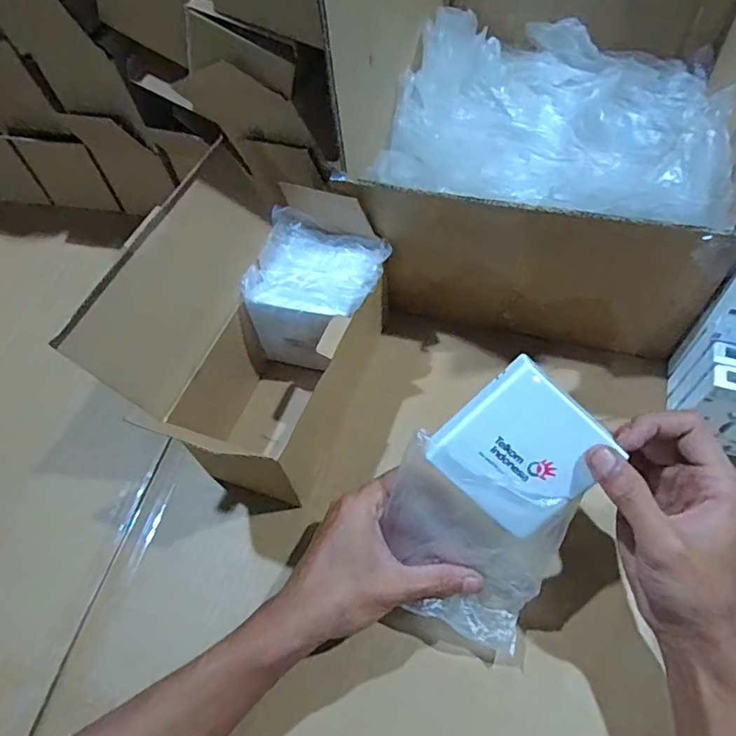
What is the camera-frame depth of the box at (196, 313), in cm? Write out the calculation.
Opposite edges: (116, 261), (336, 439)
Real span across the line of sight ≈ 23.5 cm
Apparent span = sqrt((336 - 116)^2 + (439 - 261)^2) = 283 px
Focal length ≈ 530 px
Depth = focal length * real span / apparent span = 530 * 23.5 / 283 = 44.0 cm
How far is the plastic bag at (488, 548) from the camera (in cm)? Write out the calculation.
Opposite edges: (389, 495), (560, 570)
Real span across the line of sight ≈ 12.1 cm
Apparent span = sqrt((560 - 389)^2 + (570 - 495)^2) = 187 px
Depth = focal length * real span / apparent span = 530 * 12.1 / 187 = 34.3 cm
